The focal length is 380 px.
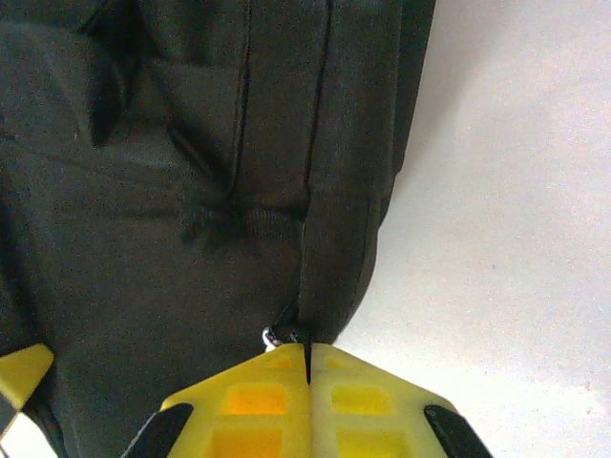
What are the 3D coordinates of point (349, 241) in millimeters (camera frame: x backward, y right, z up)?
(-120, 15, -5)

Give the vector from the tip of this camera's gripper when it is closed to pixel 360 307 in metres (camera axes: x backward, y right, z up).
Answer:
(-0.096, 0.028, -0.007)

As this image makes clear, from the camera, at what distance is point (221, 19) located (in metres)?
0.139

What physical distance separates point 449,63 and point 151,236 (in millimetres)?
152

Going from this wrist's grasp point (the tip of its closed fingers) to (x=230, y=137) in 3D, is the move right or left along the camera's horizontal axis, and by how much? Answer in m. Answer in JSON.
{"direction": "left", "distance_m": 0.030}

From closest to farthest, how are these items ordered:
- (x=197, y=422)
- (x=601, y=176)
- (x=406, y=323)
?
(x=197, y=422), (x=601, y=176), (x=406, y=323)

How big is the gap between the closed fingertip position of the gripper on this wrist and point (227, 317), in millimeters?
83

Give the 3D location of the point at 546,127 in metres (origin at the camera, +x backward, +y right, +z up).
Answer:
(-0.139, 0.092, 0.038)

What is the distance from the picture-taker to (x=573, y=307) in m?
0.147

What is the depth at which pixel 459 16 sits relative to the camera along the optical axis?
0.144 metres

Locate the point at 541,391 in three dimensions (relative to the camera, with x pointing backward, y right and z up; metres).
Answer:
(-0.159, 0.103, -0.071)

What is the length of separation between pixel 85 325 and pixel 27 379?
0.223 ft

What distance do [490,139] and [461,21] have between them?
0.047 meters

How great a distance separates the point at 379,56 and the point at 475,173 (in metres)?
0.070

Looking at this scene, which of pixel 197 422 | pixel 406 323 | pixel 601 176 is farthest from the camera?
pixel 406 323

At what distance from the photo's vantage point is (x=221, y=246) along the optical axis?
0.164 m

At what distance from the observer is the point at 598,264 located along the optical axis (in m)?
0.141

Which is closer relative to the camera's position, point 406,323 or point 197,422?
point 197,422

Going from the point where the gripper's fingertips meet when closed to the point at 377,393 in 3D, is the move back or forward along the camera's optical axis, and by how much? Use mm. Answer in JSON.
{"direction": "back", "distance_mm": 23}

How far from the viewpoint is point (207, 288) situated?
170 millimetres

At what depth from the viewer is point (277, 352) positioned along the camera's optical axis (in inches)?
3.31

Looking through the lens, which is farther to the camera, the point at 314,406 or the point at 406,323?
the point at 406,323

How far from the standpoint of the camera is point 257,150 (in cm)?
14.6

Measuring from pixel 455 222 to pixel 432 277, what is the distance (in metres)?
0.027

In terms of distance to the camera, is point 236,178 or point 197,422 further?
point 236,178

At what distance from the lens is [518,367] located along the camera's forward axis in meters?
0.161

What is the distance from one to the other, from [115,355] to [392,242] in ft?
0.540
